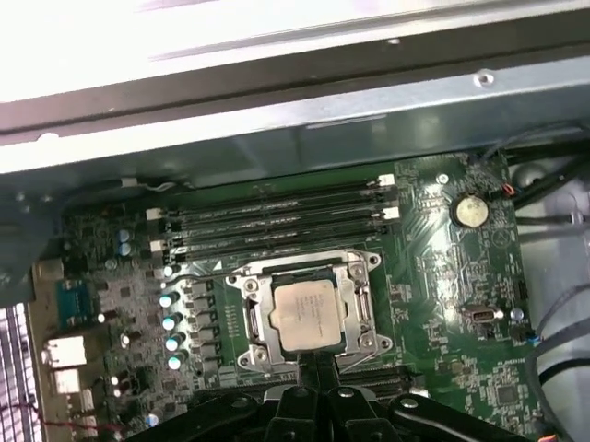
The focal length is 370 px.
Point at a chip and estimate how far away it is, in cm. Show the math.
Pixel: (306, 315)
Endpoints: (271, 320), (339, 311)
Size in pixels = √((339 - 271)² + (320 - 311)²) = 69 px
Physical size ≈ 4.4 cm
Depth = focal length · physical size / size in pixels = 370 · 4.4 / 69 = 23.6 cm
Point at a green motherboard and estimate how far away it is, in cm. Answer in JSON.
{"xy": [449, 271], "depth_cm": 23.9}
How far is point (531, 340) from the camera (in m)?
0.218
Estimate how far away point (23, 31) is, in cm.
27.2
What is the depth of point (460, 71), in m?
0.091
